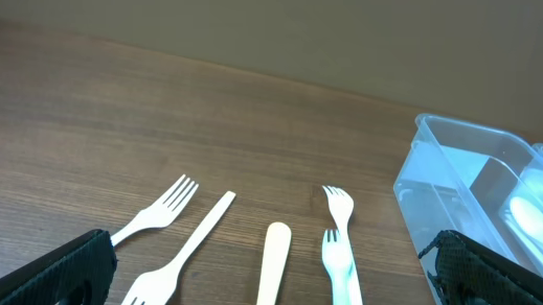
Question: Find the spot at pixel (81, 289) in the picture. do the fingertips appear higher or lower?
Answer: Higher

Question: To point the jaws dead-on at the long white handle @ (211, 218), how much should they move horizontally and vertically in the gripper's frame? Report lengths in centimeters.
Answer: 5.9 centimeters left / 14.1 centimeters down

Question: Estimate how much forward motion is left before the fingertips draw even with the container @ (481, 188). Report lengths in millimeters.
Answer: 269 millimeters

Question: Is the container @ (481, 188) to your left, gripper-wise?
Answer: No

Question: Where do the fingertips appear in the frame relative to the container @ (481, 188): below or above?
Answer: Below

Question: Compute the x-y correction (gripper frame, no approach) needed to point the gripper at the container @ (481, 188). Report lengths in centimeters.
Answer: 25.2 centimeters right / 17.7 centimeters down

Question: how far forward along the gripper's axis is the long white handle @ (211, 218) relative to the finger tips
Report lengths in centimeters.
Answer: 17.3 centimeters

